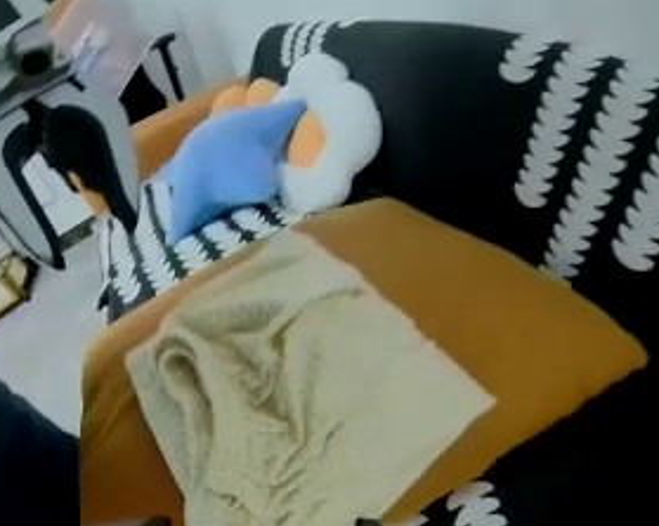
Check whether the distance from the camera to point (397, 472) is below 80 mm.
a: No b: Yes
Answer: a
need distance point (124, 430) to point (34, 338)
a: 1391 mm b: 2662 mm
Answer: a
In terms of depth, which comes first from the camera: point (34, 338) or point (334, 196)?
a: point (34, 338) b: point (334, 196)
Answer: b
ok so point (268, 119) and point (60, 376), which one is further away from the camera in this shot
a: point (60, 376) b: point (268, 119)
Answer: a
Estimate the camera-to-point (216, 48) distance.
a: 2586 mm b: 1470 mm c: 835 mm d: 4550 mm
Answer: b
